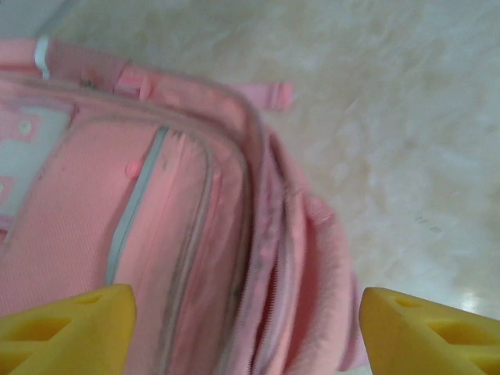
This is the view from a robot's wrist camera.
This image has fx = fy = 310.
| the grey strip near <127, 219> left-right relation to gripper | left |
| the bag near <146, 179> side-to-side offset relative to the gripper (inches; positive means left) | 3 |
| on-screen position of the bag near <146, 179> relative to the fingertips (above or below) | above |
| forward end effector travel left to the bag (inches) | 5 |
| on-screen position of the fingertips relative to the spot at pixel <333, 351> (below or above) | above |
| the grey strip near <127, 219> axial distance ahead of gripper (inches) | 4 |
